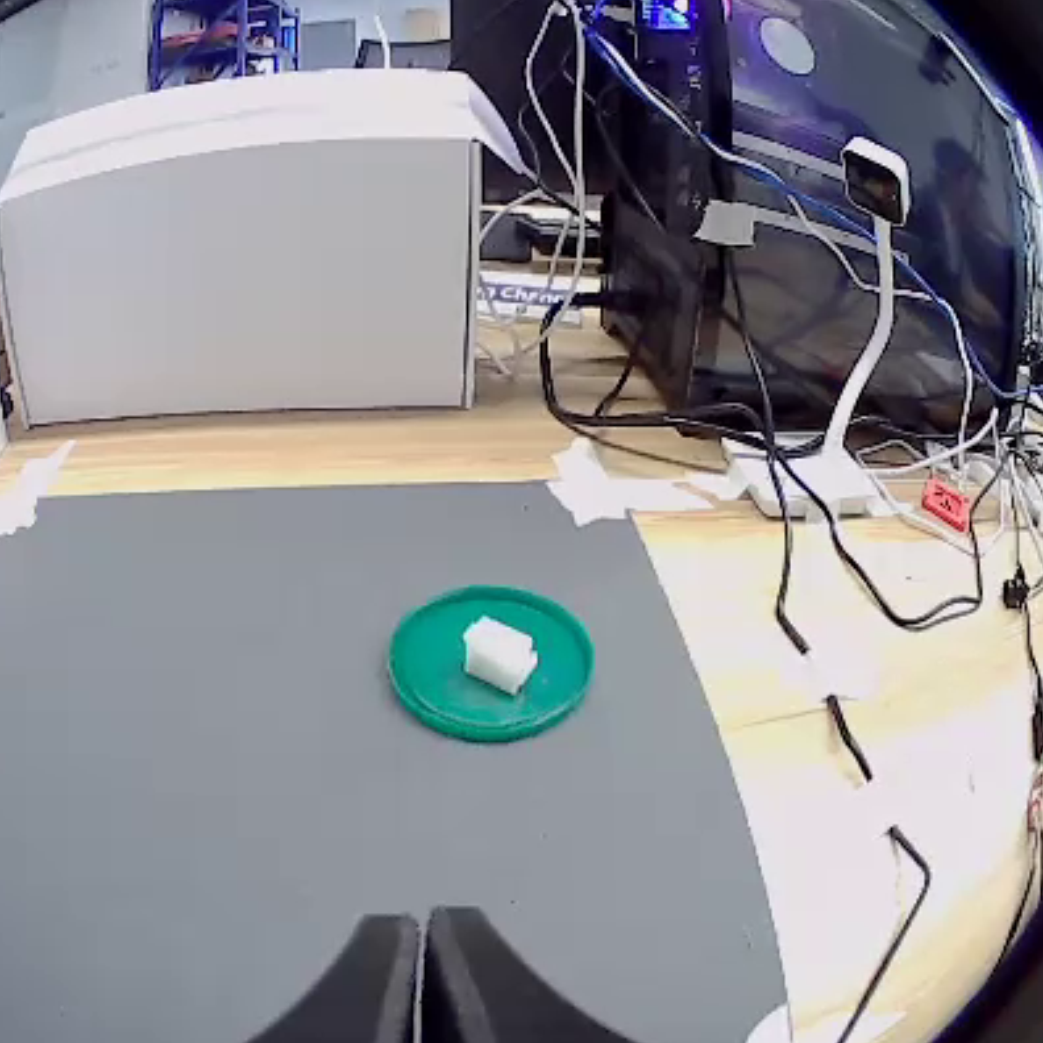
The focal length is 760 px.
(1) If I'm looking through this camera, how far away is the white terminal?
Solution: 30cm
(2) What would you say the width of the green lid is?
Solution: 9cm
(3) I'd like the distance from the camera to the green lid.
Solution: 29cm
